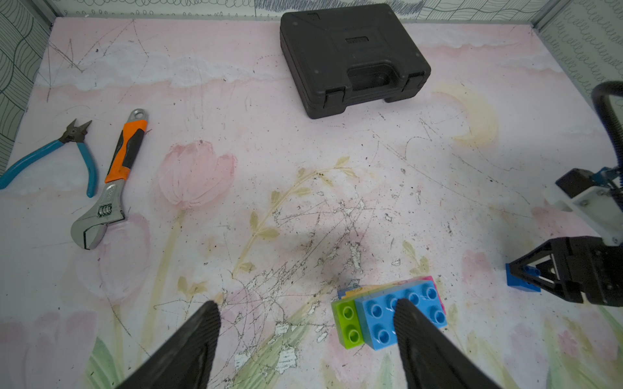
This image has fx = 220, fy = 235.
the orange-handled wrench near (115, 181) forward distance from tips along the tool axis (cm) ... 21
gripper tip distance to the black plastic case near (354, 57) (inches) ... 15
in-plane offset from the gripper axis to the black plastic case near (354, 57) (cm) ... right by 8, up by 11
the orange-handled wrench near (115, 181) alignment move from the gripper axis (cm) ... left by 26, down by 4
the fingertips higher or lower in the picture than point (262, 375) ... higher
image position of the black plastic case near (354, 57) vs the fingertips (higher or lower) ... higher
